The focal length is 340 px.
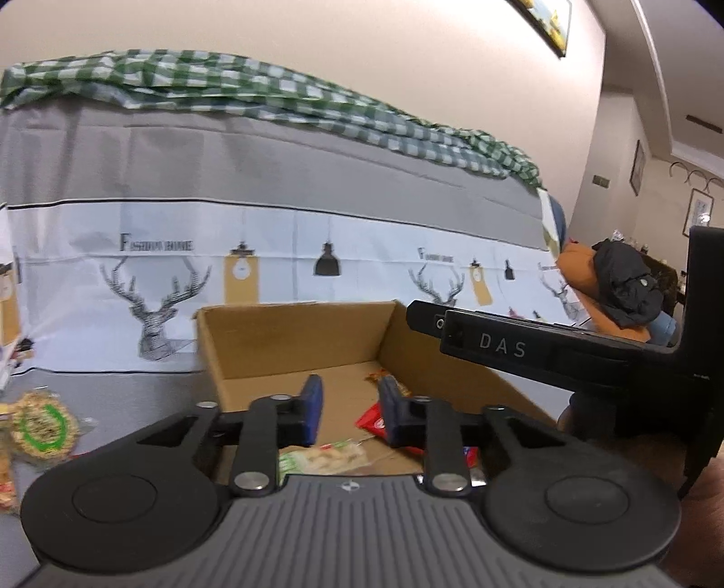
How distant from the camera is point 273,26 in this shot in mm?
575

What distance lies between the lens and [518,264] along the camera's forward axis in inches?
39.65

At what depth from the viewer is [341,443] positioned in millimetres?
310

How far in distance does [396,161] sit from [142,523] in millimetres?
784

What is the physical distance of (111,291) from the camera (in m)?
0.437

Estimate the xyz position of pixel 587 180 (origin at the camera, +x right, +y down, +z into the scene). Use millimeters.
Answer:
(2078, -1084, 2300)

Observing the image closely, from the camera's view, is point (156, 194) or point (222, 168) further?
point (222, 168)

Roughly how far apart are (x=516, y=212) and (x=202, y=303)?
102.2 cm

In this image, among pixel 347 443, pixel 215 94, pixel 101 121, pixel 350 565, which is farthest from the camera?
pixel 215 94

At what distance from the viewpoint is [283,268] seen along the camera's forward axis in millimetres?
597

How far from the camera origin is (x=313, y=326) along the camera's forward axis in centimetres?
41.9

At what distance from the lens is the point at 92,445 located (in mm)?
253

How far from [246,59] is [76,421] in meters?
0.753

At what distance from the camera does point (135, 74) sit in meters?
0.365

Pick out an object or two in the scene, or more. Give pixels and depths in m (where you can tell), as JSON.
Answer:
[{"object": "pale green-and-white packet", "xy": [326, 457], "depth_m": 0.290}, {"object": "red snack packet", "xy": [373, 421]}, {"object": "dark garment", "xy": [620, 285], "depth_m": 0.973}, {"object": "small orange-brown wrapper", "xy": [378, 378]}, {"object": "open cardboard box", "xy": [294, 348], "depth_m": 0.422}, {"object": "round yellow-green snack bag", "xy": [41, 425]}]

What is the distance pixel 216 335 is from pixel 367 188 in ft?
1.543

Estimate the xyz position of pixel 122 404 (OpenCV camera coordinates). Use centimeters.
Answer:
(-27.5, 12.1, 32.1)

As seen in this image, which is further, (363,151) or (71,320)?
(363,151)
